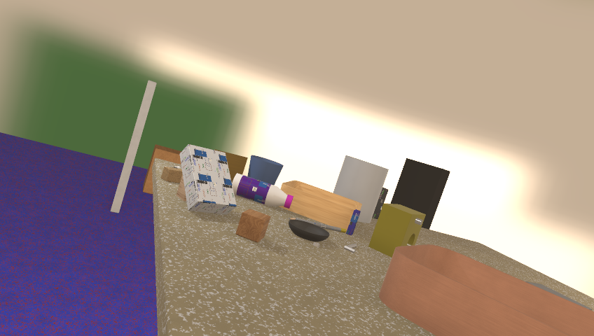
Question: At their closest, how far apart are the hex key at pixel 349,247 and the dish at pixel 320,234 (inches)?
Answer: approx. 1.4 inches

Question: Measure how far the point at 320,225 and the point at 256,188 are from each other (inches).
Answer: approx. 6.4 inches

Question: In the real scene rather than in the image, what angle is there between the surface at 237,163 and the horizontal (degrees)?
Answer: approx. 90 deg

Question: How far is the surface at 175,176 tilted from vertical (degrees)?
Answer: approx. 0 deg

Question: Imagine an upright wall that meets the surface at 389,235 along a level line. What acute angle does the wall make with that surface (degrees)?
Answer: approx. 0 deg

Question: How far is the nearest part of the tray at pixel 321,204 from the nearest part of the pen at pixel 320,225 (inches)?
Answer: approx. 0.6 inches

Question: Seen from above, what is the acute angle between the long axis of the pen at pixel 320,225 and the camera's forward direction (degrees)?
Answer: approx. 65 deg

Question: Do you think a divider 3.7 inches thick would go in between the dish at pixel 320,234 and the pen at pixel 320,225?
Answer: no

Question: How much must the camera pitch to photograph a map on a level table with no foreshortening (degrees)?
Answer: approx. 85 deg

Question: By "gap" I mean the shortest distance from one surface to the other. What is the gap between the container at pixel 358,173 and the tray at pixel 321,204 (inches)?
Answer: approx. 0.5 inches

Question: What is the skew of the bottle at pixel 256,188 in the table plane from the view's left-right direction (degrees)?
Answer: approx. 4 deg

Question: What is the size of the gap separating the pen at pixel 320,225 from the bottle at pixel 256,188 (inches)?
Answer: approx. 2.3 inches

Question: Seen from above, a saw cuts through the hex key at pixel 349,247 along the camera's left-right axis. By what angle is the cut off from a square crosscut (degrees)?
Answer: approx. 28 deg

